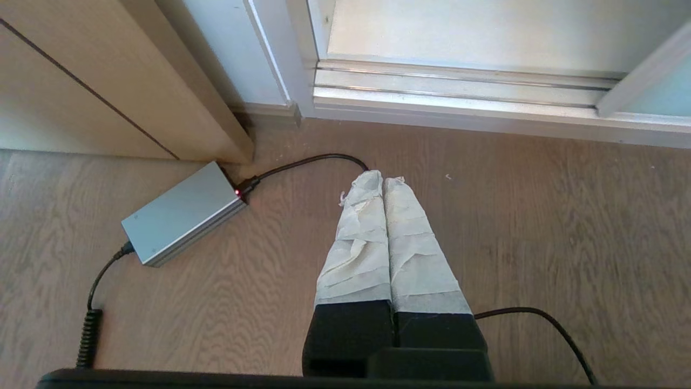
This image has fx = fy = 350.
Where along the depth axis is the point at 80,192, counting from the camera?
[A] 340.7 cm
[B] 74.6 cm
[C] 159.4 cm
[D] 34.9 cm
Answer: [B] 74.6 cm
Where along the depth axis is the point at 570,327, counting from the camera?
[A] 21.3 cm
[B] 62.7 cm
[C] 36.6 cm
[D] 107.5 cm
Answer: [B] 62.7 cm
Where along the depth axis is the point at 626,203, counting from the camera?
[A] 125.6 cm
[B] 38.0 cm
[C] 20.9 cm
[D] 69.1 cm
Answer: [D] 69.1 cm
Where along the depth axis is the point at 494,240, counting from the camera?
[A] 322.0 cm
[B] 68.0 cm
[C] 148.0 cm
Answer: [B] 68.0 cm
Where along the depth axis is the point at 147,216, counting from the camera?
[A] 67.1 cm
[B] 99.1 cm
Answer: [A] 67.1 cm
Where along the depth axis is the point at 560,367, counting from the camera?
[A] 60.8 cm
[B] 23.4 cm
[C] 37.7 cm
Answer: [A] 60.8 cm
